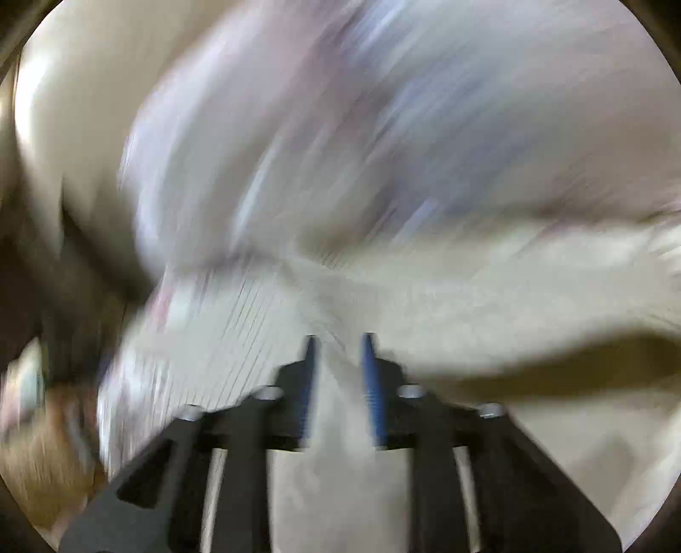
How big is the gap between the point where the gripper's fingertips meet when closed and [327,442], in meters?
0.109

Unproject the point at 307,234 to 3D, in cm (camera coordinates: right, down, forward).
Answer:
(-3.8, -5.4, 32.0)

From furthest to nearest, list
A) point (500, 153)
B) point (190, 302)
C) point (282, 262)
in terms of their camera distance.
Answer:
point (190, 302) → point (282, 262) → point (500, 153)

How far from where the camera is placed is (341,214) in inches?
11.57

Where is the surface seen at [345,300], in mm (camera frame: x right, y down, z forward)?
(7, 23, 267)

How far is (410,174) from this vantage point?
0.240 metres

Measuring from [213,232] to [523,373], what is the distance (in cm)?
40.6

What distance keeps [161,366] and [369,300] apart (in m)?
0.362

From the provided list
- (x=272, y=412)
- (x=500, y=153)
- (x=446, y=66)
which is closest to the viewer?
(x=272, y=412)

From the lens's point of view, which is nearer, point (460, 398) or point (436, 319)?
point (460, 398)

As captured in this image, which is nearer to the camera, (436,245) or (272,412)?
(272,412)

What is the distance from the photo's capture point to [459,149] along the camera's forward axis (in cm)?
19.6

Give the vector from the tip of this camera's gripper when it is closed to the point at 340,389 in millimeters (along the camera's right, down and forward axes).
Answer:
(0, 57, 77)

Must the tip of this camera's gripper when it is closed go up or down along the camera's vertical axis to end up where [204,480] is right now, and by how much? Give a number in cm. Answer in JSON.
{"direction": "down", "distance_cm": 2.4}

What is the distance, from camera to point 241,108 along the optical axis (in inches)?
8.84

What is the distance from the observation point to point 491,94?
14.4cm

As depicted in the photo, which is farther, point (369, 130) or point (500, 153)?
point (369, 130)

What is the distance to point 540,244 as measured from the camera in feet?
0.664

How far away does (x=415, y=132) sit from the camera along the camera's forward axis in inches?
7.99

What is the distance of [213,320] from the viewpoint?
1.195 feet

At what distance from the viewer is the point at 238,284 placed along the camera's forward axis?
15.35 inches

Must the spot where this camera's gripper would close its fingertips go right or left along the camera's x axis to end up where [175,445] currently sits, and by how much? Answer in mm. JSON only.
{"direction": "left", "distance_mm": 48}

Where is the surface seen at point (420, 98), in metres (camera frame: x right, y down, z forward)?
(0.070, -0.154, 0.178)

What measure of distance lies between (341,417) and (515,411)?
0.441ft

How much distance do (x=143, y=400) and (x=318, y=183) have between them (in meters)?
0.438

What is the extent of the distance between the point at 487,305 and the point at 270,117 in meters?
0.277

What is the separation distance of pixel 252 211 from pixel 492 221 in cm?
28.3
